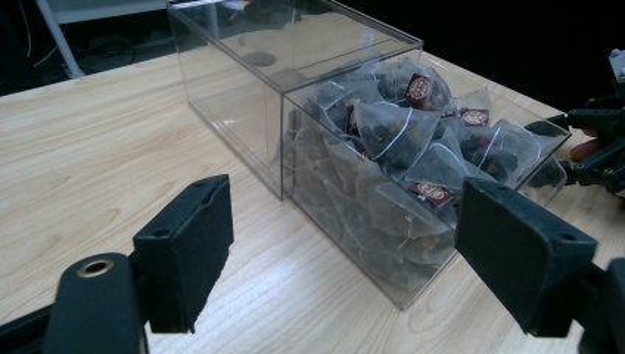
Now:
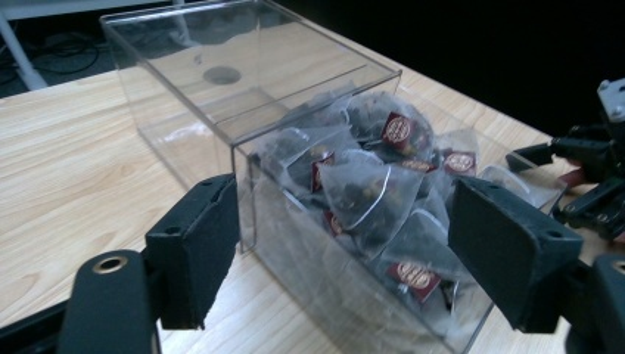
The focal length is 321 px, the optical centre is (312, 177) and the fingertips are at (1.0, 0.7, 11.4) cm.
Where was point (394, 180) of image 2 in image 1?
[415, 120]
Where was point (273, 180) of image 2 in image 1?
[315, 119]
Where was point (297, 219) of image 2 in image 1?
[334, 150]
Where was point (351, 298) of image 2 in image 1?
[378, 215]
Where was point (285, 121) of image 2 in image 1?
[323, 78]
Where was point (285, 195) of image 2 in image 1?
[324, 132]
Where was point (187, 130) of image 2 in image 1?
[233, 103]
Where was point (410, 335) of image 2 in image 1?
[429, 242]
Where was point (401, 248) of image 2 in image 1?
[421, 173]
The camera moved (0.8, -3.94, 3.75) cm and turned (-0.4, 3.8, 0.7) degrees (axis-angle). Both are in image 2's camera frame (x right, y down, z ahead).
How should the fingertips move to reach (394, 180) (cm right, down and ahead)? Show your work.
Same point in image 1: (415, 120)
Lens distortion: small
Corrected for the turn = (415, 120) rotated by (0.4, -3.8, -0.7) degrees = (391, 118)
Disparity in y = 118 - 180 = -62 px
Pixels from centre = 118 - 177 = -59 px
Depth = (focal length * move down - pixels from centre * move ahead) / disparity = (321 * (-3.94) - (-59) * 3.75) / (-62) = (-1264.74 - (-221.25)) / (-62) = -1043.49 / (-62) = 16.8 cm
Right of the camera = (x - centre x) * depth / focal length = (394 - 312) * 16.8 / 321 = 4.3 cm
Down from the camera = (y - centre y) * depth / focal length = (180 - 177) * 16.8 / 321 = 0.2 cm
Offset = (right, down, depth) - fingertips = (4.3, 0.2, 16.8) - (1.0, 0.7, 11.4) = (3.3, -0.5, 5.4) cm
Between the fingers? no
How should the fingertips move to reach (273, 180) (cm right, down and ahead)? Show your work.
Same point in image 1: (315, 119)
Lens distortion: small
Corrected for the turn = (315, 119) rotated by (0.4, -3.8, -0.7) degrees = (293, 117)
Disparity in y = 117 - 180 = -63 px
Pixels from centre = 117 - 177 = -60 px
Depth = (focal length * move down - pixels from centre * move ahead) / disparity = (321 * (-3.94) - (-60) * 3.75) / (-63) = (-1264.74 - (-225)) / (-63) = -1039.74 / (-63) = 16.5 cm
Right of the camera = (x - centre x) * depth / focal length = (273 - 312) * 16.5 / 321 = -2.0 cm
Down from the camera = (y - centre y) * depth / focal length = (180 - 177) * 16.5 / 321 = 0.2 cm
Offset = (right, down, depth) - fingertips = (-2.0, 0.2, 16.5) - (1.0, 0.7, 11.4) = (-3.0, -0.5, 5.1) cm
Between the fingers? no
